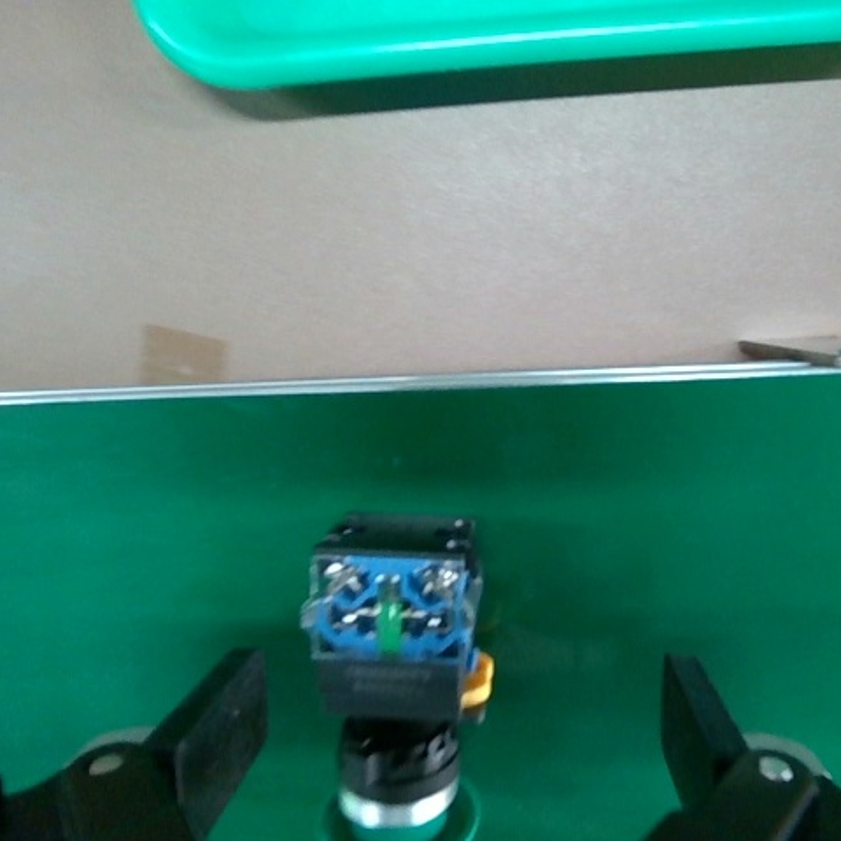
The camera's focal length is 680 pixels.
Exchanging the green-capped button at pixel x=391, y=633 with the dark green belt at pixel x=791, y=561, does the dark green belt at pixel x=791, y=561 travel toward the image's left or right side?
Left.
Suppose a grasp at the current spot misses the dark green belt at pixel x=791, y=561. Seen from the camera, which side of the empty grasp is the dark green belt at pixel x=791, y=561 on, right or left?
Right.
